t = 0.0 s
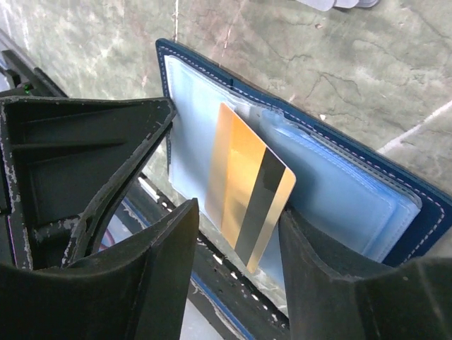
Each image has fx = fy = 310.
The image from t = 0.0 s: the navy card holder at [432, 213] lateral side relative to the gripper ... right
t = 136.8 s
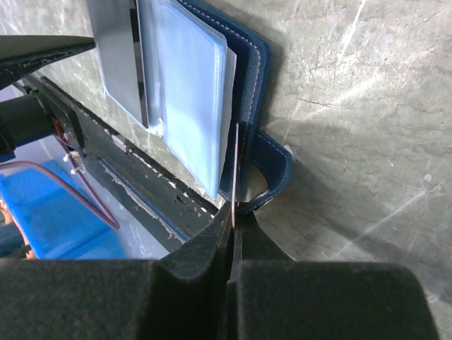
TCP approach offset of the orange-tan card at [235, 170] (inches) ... 0.6
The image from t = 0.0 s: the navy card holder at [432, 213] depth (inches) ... 4.1
